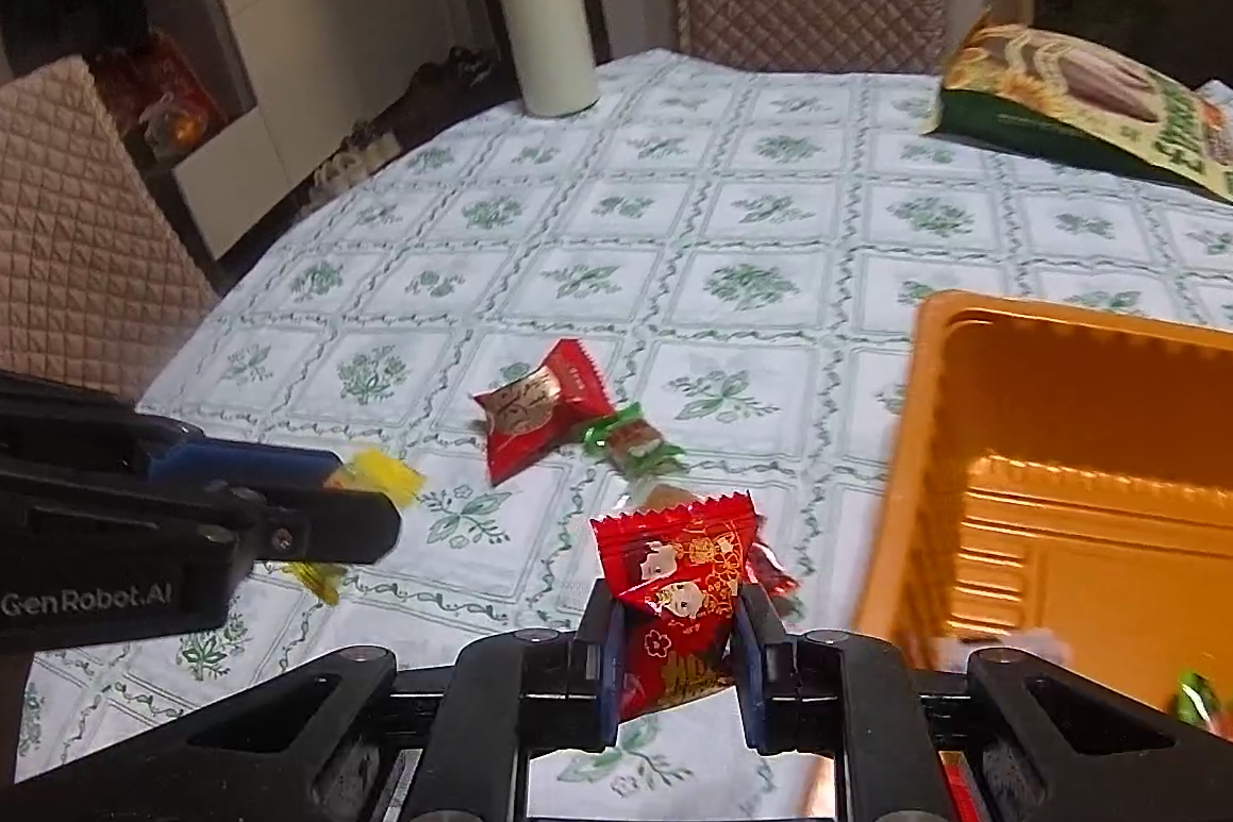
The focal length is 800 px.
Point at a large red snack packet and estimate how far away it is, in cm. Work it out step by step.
Position in the image: (534, 412)
Endpoints: (487, 438), (596, 371)
Size in pixels = √((596 - 487)² + (438 - 371)²) = 128 px
Actual size ≈ 5.8 cm
Depth = focal length × actual size / size in pixels = 800 × 5.8 / 128 = 36.2 cm
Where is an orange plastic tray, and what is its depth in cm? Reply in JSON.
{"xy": [1179, 499], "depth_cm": 28.8}
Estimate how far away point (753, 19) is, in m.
1.148
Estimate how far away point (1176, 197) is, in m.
0.457
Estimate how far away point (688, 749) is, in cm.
25.0
